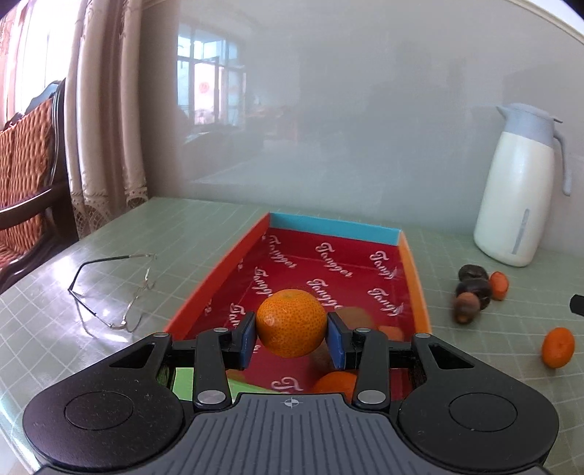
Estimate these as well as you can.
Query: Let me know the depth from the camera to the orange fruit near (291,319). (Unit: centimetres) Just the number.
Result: 11.9
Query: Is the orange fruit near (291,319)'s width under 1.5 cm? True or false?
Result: false
